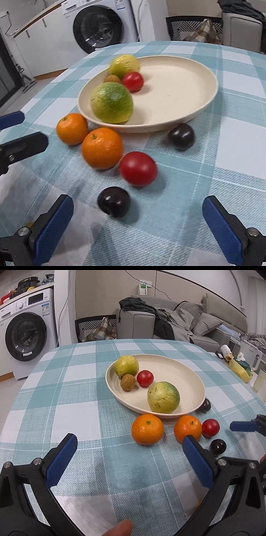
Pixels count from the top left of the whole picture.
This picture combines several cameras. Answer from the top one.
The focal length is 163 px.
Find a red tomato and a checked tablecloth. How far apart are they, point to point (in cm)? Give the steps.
Red tomato: at (138, 168), depth ≈ 12.6 cm
Checked tablecloth: at (262, 155), depth ≈ 13.4 cm
Offset across the image ≈ 13.0 cm
Depth offset = 13.4 − 12.6 = 0.8 cm
Total distance = √(offset across the image² + depth offset²) = √(13.0² + 0.8²) = 13.0 cm
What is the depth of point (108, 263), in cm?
10.6
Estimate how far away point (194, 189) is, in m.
0.132
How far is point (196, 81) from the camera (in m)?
0.217
